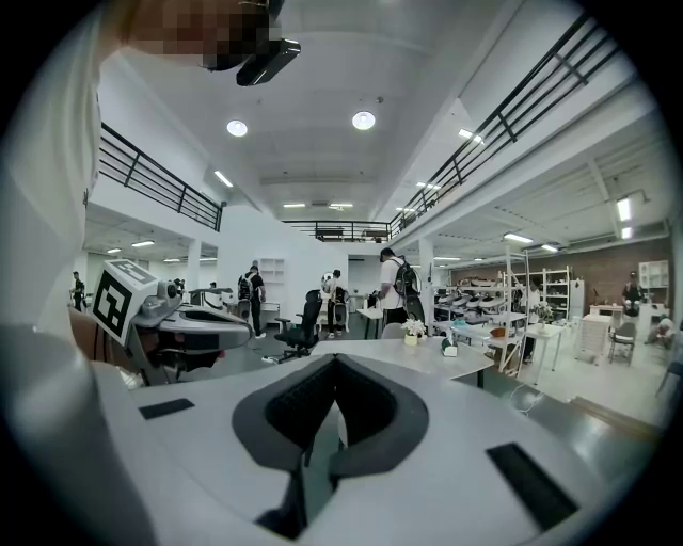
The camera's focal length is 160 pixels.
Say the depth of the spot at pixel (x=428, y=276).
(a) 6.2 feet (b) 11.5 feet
b
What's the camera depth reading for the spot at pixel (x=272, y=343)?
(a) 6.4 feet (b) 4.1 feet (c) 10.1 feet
c
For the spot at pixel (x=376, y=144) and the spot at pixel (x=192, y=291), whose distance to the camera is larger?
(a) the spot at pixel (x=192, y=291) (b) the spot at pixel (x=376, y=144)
b
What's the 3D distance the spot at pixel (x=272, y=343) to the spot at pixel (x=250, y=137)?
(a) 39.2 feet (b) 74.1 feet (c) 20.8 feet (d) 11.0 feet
c
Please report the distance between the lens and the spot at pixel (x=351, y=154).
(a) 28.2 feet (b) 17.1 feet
b
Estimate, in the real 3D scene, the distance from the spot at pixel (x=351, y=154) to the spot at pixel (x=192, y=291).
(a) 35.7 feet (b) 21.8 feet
b
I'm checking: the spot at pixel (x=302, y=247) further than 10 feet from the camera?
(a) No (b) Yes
b
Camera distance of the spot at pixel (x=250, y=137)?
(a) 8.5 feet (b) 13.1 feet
b
